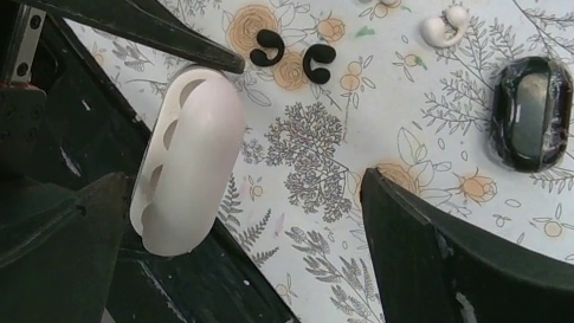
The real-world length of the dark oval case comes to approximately 6.6 cm.
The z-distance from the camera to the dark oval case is 25.7 cm.
